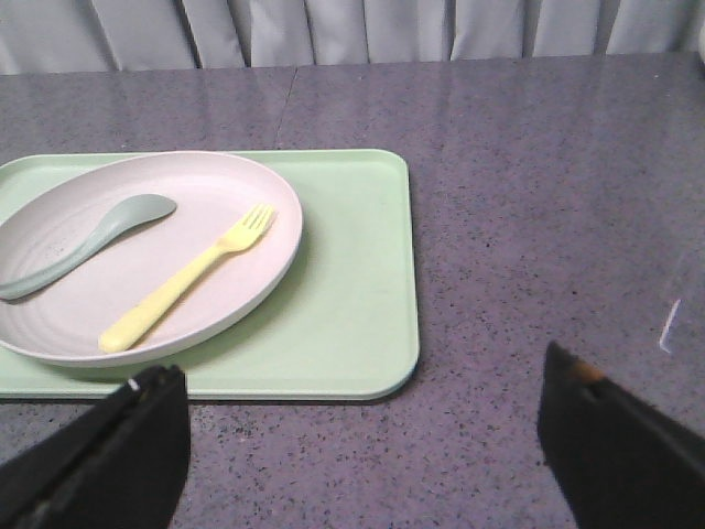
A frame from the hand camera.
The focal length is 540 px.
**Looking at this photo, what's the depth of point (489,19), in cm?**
64.6 cm.

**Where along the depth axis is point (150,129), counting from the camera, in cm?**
56.9 cm.

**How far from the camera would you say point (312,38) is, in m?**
0.675 m.

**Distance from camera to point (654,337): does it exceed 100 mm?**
Yes.

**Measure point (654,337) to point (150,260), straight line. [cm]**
34.2 cm.

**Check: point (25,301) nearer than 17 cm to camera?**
No.

